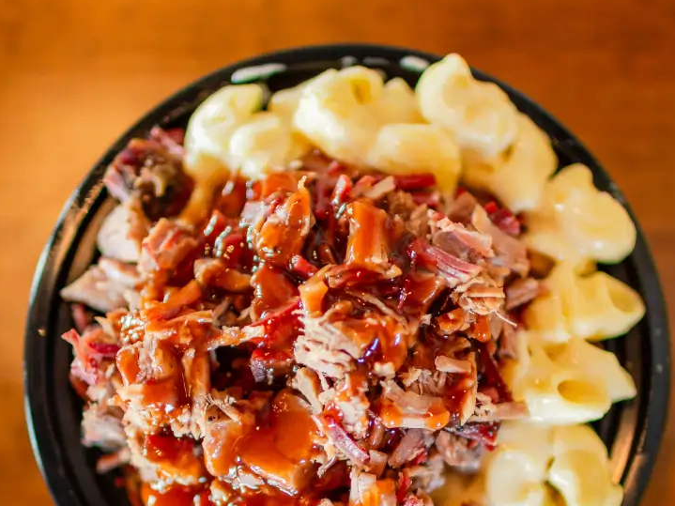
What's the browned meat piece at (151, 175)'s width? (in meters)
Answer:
Around 0.019 metres
